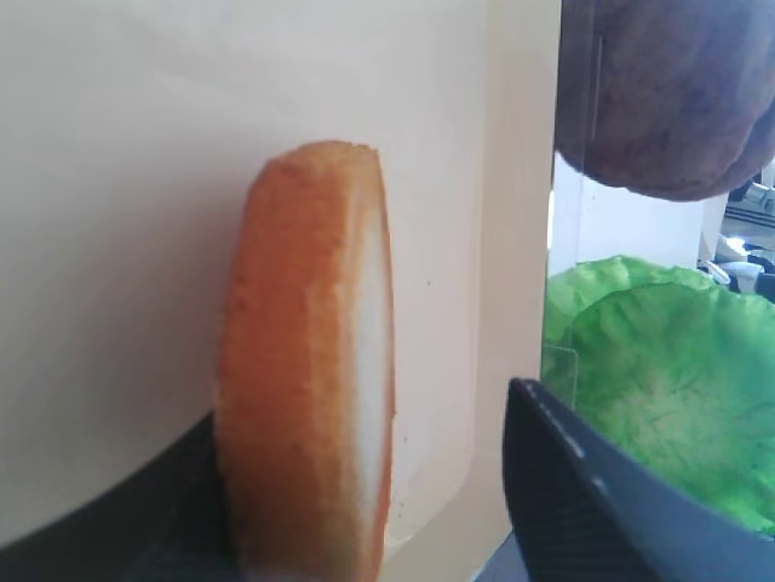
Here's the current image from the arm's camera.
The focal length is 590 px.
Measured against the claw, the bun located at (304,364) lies left.
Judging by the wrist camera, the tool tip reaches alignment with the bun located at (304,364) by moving up.
